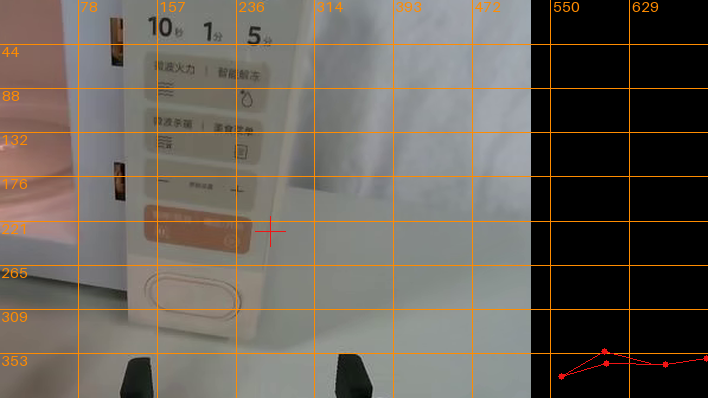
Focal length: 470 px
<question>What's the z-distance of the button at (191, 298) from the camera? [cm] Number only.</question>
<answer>27.4</answer>
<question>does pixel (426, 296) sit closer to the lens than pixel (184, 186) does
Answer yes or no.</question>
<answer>no</answer>
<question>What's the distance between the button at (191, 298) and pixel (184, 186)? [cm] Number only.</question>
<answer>7.4</answer>
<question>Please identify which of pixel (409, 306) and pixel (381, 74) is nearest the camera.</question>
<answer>pixel (409, 306)</answer>
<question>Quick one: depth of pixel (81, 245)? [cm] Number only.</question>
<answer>28.9</answer>
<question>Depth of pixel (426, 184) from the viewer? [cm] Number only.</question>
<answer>61.2</answer>
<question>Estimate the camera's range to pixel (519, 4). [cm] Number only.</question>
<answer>52.5</answer>
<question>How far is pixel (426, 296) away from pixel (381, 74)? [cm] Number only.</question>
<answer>28.9</answer>
